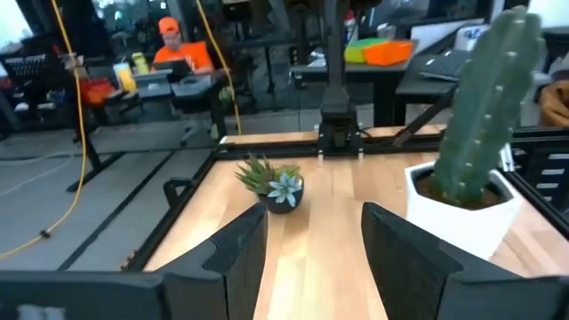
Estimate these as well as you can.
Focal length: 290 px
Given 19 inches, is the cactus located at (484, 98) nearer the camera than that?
Yes

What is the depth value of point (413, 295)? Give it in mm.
About 70 millimetres

